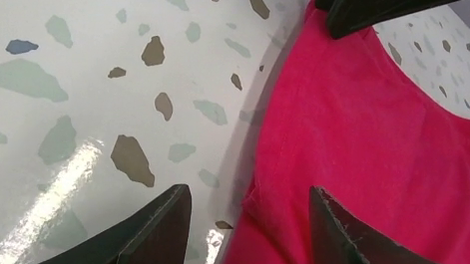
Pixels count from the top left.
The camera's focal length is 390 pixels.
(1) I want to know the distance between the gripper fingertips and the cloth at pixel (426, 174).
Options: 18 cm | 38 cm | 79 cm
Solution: 18 cm
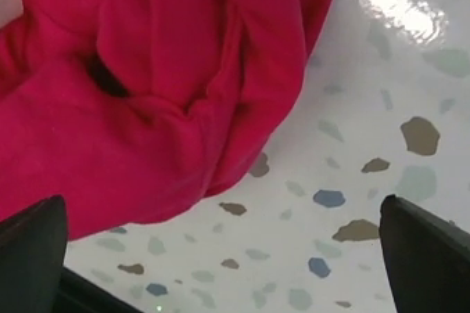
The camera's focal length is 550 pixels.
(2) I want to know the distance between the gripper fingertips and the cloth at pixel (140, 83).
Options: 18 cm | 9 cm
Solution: 9 cm
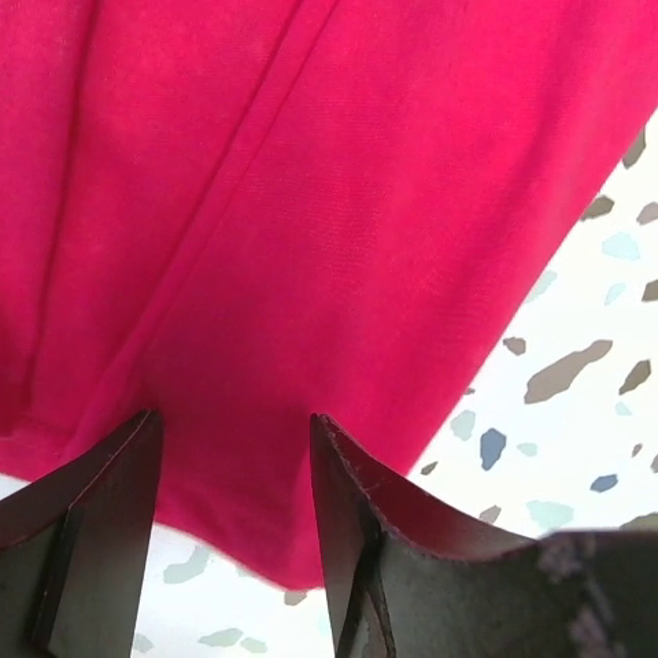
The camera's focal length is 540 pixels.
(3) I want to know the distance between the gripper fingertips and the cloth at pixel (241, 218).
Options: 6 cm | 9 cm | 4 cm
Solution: 6 cm
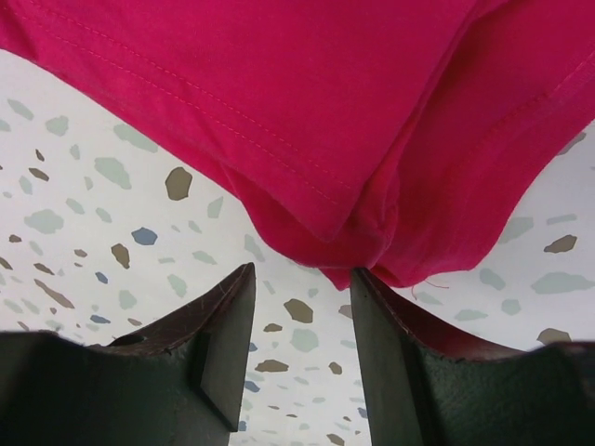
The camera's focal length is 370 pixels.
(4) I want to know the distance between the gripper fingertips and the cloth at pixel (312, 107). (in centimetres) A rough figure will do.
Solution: 7 cm
